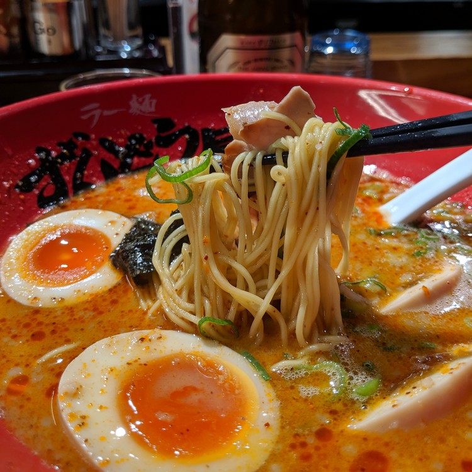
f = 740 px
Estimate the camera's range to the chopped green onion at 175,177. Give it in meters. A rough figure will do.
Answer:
approximately 0.25 meters
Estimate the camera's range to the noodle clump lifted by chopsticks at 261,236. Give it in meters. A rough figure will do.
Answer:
approximately 0.26 meters
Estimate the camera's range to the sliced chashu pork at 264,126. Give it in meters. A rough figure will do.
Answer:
approximately 0.25 meters
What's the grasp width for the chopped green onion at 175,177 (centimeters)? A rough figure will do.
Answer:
approximately 2 centimeters
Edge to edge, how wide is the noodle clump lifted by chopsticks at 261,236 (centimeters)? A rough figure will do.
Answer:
approximately 7 centimeters
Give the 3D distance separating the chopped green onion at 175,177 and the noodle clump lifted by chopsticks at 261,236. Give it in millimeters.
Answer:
approximately 37 millimeters
